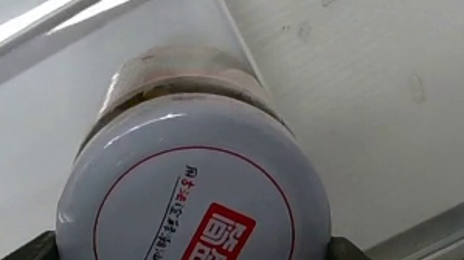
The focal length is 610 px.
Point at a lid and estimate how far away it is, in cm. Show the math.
Position in the image: (194, 222)
Opposite edges: (58, 222), (329, 222)
Size in pixels = 329 - 58 = 271 px
Actual size ≈ 6.0 cm
Depth = focal length * actual size / size in pixels = 610 * 6.0 / 271 = 13.5 cm
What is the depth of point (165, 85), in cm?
14.3
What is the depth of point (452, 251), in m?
0.276
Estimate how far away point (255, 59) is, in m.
0.244
